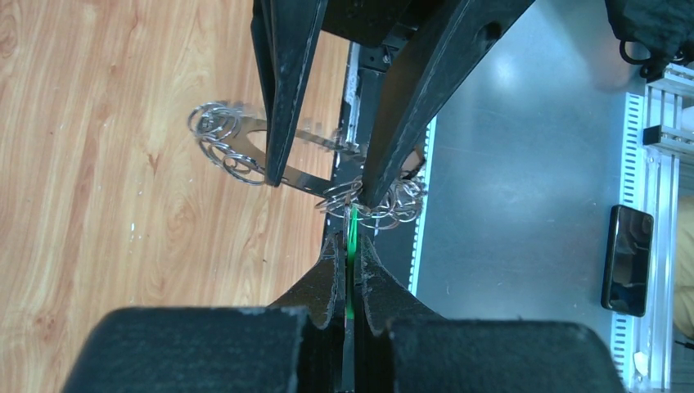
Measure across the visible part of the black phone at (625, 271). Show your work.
Real size ~ 16.5 cm
Opposite edges: (622, 313), (632, 208)
Size in the image = sqrt((632 - 622)**2 + (313 - 208)**2) = 105 px
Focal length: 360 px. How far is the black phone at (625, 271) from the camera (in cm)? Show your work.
Distance = focal length * real size / size in the image = 360 * 16.5 / 105 = 56.6 cm
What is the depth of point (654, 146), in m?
0.58
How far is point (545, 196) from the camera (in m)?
0.53
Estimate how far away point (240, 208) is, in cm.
41.5
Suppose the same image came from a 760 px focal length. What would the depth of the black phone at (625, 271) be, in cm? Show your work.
Distance = focal length * real size / size in the image = 760 * 16.5 / 105 = 119.4 cm
